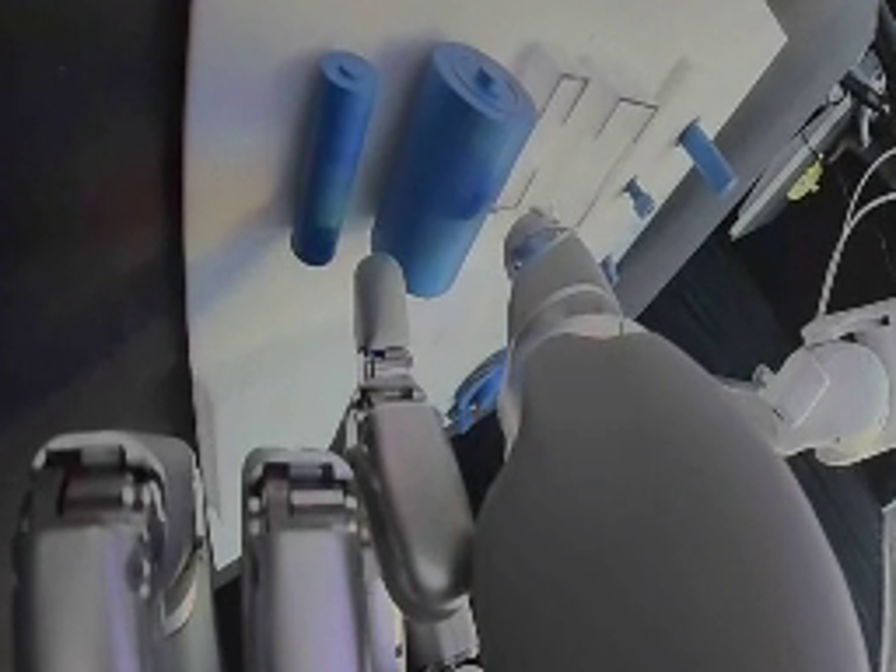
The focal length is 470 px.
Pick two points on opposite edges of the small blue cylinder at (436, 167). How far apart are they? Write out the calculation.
Physical size: about 2.9 cm
Opposite edges: (400, 149), (494, 196)
Size in pixels = sqrt((494 - 400)^2 + (196 - 149)^2) = 105 px
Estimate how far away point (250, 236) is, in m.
0.123
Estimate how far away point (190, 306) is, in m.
0.124
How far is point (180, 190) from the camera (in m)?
0.098
